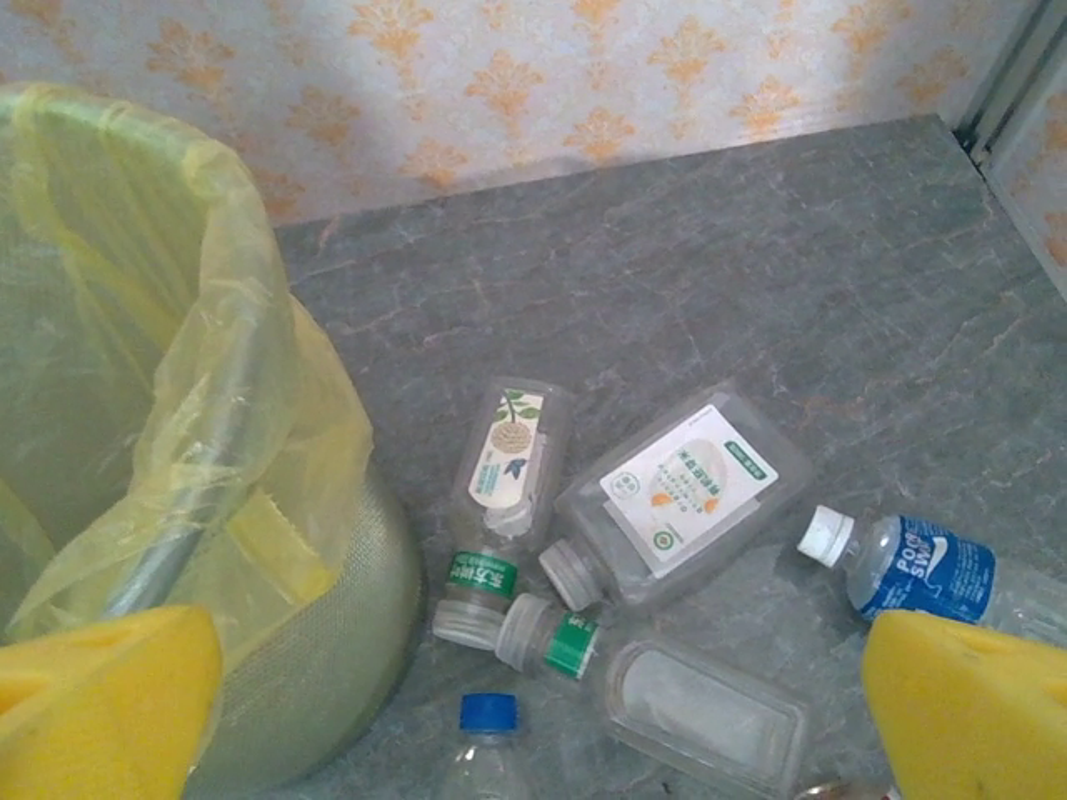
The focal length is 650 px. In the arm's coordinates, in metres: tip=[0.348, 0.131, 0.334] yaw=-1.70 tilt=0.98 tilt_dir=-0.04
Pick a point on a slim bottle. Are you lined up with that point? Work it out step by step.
Slim bottle: pixel (509, 475)
Where the gripper would land if it went straight down: (611, 730)
Offset right in the image: about -0.052 m
Offset up in the image: about 0.134 m
Image right, in the arm's axes = (cos(yaw), sin(yaw)) = (cos(-1.70), sin(-1.70)) = (-0.129, -0.992)
Image up, in the arm's axes = (-sin(yaw), cos(yaw)) = (0.992, -0.129)
Move = offset right * image right + offset up * image up = -0.052 * (-0.129, -0.992) + 0.134 * (0.992, -0.129) = (0.140, 0.034) m
Target = tip + move = (0.348, 0.131) + (0.140, 0.034) = (0.488, 0.165) m
Distance to move = sqrt(0.140^2 + 0.034^2) = 0.144 m
Lined up (within 0.02 m)? 0.144 >= 0.02, so no
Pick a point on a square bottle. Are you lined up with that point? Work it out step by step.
Square bottle: pixel (676, 500)
Where the gripper would land if it went straight down: (611, 730)
Offset right in the image: about 0.044 m
Offset up in the image: about 0.118 m
Image right, in the arm's axes = (cos(yaw), sin(yaw)) = (cos(-1.70), sin(-1.70)) = (-0.129, -0.992)
Image up, in the arm's axes = (-sin(yaw), cos(yaw)) = (0.992, -0.129)
Move = offset right * image right + offset up * image up = 0.044 * (-0.129, -0.992) + 0.118 * (0.992, -0.129) = (0.111, -0.059) m
Target = tip + move = (0.348, 0.131) + (0.111, -0.059) = (0.459, 0.072) m
Distance to move = sqrt(0.111^2 + (-0.059)^2) = 0.126 m
Lined up (within 0.02 m)? 0.126 >= 0.02, so no
